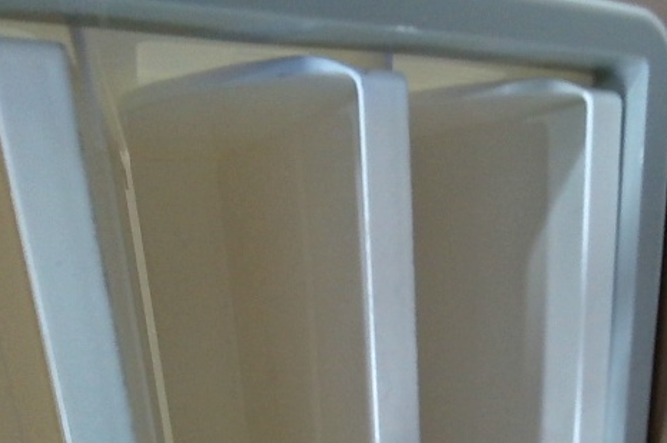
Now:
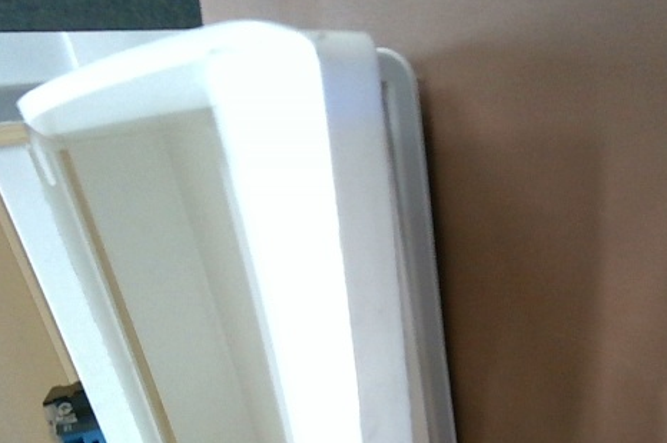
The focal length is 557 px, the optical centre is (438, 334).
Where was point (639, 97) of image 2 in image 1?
out of view
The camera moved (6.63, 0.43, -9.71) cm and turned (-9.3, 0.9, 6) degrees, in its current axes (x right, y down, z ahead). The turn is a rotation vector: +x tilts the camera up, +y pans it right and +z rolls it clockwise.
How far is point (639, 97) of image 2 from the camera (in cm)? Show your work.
Match in image 1: out of view, so can't triangulate
Depth ~ 15.4 cm
